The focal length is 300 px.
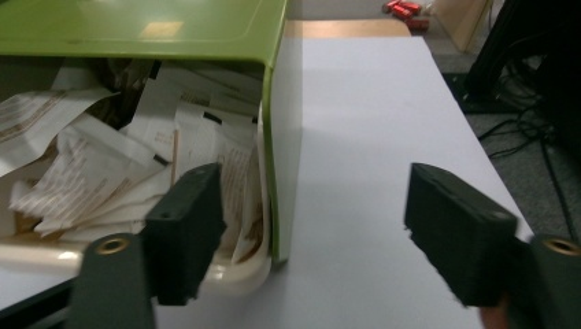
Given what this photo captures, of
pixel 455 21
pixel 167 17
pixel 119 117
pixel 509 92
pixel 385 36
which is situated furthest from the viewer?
pixel 455 21

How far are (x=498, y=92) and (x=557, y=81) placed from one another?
7.97 inches

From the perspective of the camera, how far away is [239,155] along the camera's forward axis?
0.413ft

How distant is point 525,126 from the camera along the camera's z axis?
1.201m

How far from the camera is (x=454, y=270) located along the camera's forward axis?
0.241ft

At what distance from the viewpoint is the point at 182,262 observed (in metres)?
0.069

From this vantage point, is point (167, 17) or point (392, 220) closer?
point (167, 17)

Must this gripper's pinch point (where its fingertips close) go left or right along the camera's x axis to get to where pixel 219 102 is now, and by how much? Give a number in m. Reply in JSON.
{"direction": "left", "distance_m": 0.039}

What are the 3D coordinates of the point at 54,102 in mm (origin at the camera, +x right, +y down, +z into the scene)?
(-98, -26, 123)

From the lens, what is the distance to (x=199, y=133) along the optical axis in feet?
0.417

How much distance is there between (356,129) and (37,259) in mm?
216

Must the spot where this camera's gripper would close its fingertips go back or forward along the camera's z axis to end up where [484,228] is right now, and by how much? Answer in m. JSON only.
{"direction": "back", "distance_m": 0.049}

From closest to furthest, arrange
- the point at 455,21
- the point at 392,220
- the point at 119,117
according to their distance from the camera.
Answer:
the point at 119,117
the point at 392,220
the point at 455,21

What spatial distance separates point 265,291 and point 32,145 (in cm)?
12.9

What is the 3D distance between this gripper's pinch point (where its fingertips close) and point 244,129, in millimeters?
38

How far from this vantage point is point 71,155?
0.397 feet

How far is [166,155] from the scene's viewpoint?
12.9 centimetres

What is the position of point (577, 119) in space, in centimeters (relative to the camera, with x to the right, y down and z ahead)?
(103.8, -16.0, 107.0)

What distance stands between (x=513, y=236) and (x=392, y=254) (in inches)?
4.78

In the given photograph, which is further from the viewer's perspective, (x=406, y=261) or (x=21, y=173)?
(x=406, y=261)

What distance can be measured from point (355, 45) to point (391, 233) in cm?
23.9

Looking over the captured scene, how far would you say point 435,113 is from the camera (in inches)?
10.27

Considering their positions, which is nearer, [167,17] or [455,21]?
[167,17]

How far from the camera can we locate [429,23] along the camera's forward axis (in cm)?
178.9

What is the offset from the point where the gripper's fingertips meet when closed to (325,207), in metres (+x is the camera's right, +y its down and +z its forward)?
(0.015, 0.023, 0.090)

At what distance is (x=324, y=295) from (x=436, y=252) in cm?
9.9

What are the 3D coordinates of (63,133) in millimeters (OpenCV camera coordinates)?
(-93, -13, 121)
